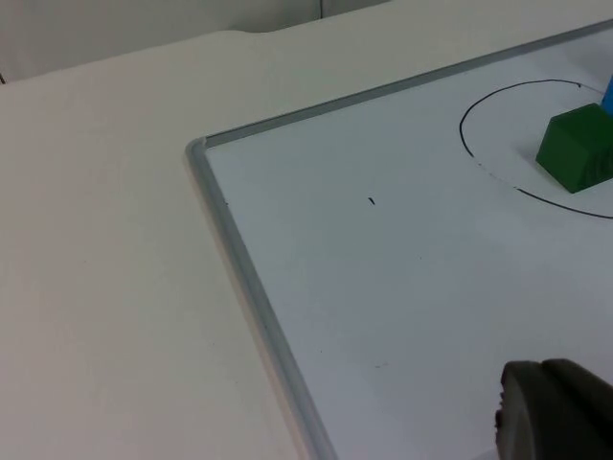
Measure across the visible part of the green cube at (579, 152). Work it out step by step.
Physical size ≈ 6.7 cm
Edge pixels: (565, 113), (591, 186)
Apparent size = √((591 - 565)² + (186 - 113)²) = 77 px
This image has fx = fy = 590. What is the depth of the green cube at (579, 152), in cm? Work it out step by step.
Distance from the camera = focal length · physical size / apparent size = 590 · 6.7 / 77 = 51.3 cm
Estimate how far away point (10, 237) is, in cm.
51.4
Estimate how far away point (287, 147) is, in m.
0.578
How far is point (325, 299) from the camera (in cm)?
45.5
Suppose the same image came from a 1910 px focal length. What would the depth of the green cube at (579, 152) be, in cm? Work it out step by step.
Distance from the camera = focal length · physical size / apparent size = 1910 · 6.7 / 77 = 166.2 cm
